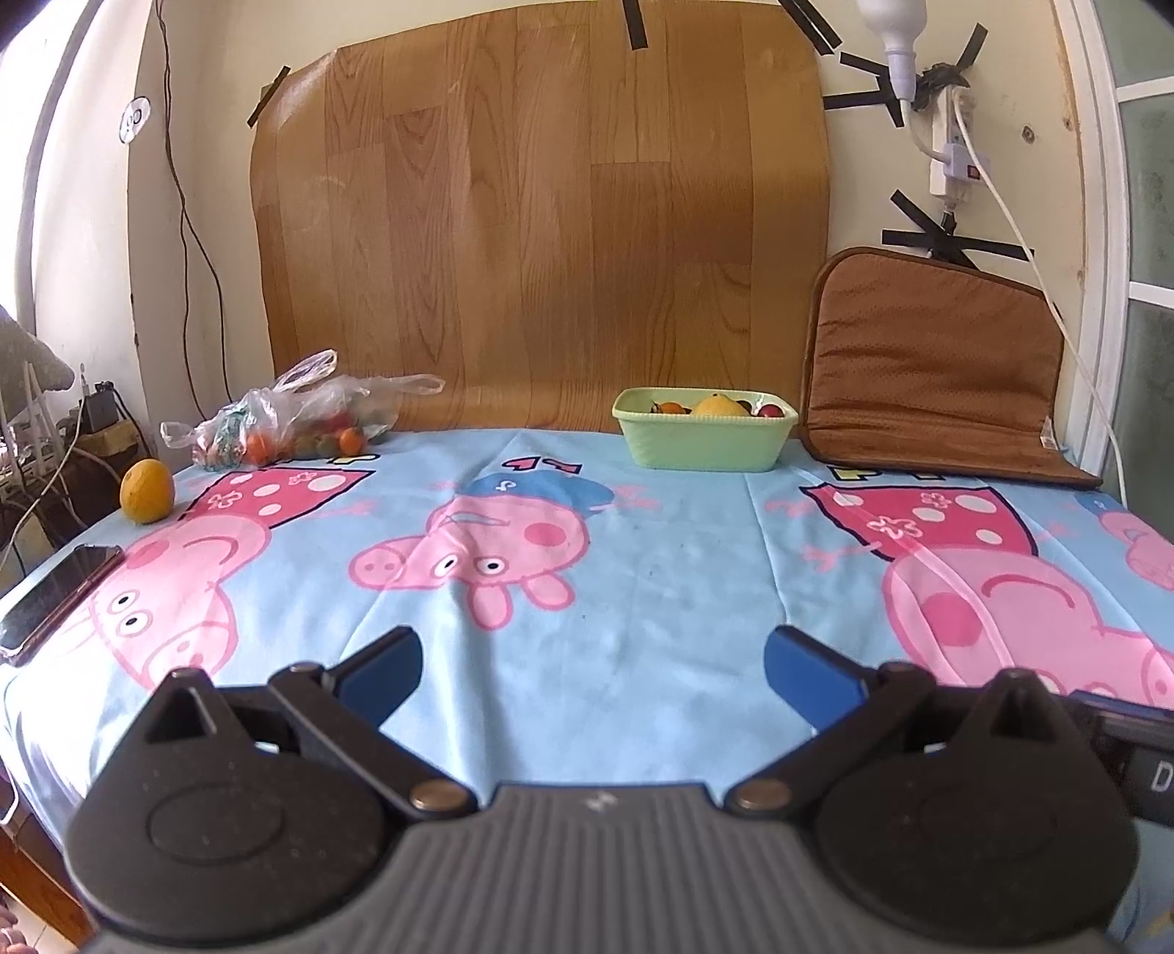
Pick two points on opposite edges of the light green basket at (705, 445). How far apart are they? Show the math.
Actual span: about 15.3 cm
Opposite edges: (621, 426), (789, 432)
Span in pixels = sqrt((789 - 621)^2 + (432 - 426)^2) = 168 px
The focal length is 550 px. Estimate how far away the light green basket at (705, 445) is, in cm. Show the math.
Depth = focal length * actual span / span in pixels = 550 * 15.3 / 168 = 50.1 cm
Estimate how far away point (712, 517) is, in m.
0.40
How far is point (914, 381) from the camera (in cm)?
57.5
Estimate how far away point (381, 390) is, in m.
0.60
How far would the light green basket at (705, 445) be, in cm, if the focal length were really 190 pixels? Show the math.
Depth = focal length * actual span / span in pixels = 190 * 15.3 / 168 = 17.3 cm
